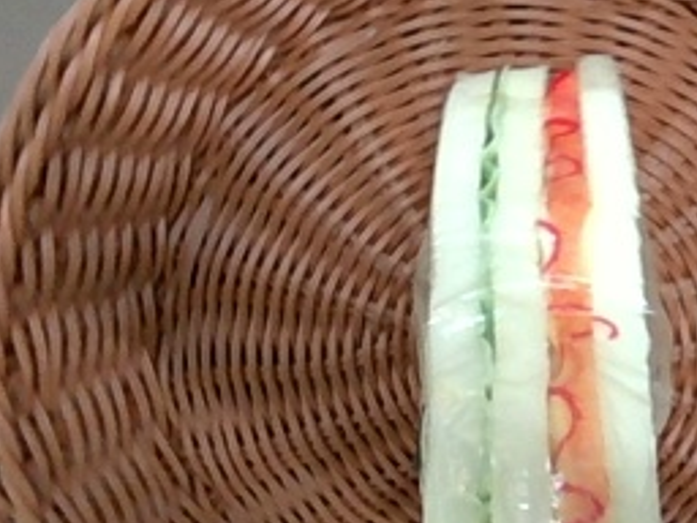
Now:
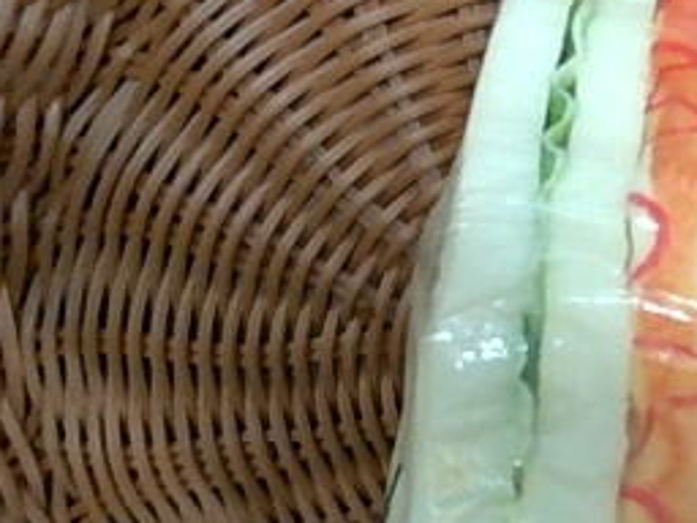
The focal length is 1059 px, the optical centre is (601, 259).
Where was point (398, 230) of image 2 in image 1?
[402, 268]
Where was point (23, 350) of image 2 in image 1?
[163, 390]
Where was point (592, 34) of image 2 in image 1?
[504, 123]
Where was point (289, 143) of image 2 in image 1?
[321, 221]
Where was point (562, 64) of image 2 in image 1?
[486, 145]
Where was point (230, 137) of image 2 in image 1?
[280, 224]
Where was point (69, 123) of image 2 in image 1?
[172, 232]
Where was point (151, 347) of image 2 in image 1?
[248, 374]
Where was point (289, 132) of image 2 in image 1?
[320, 214]
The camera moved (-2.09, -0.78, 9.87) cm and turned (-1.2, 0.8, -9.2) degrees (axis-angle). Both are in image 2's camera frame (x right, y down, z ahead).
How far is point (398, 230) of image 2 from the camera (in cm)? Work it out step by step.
Same point in image 1: (402, 268)
Lens distortion: small
With the camera's turn undone = (402, 268) rotated by (1.2, -0.8, 9.2) degrees = (390, 213)
Disparity in y = 213 − 230 = -17 px
Pixels from centre = 213 − 259 = -46 px
Depth = (focal length × move down − pixels from centre × move ahead) / disparity = (1059 × (-0.78) − (-46) × 9.87) / (-17) = (-826.02 − (-454.02)) / (-17) = -372 / (-17) = 21.9 cm
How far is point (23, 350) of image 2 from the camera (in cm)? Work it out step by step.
Same point in image 1: (163, 390)
Lens distortion: small
With the camera's turn undone = (163, 390) rotated by (1.2, -0.8, 9.2) degrees = (133, 295)
Disparity in x = 133 − 23 = 110 px
Pixels from centre = 133 − 601 = -468 px
Depth = (focal length × move right − pixels from centre × move ahead) / disparity = (1059 × (-2.09) − (-468) × 9.87) / 110 = (-2213.31 − (-4619.16)) / 110 = 2405.85 / 110 = 21.9 cm
